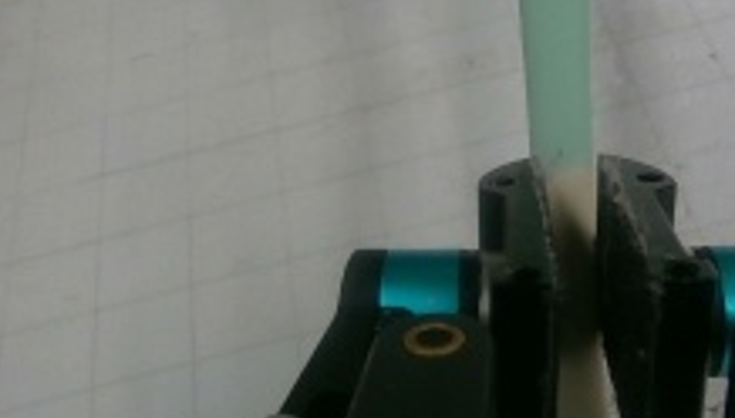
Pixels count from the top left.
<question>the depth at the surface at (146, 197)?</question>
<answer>20.3 centimetres</answer>
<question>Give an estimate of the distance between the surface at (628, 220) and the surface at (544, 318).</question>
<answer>1.8 centimetres</answer>
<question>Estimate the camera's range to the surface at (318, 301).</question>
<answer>17.5 centimetres</answer>
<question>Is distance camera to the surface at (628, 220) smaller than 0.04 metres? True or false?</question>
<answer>false</answer>
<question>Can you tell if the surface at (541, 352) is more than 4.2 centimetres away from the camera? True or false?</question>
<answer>true</answer>
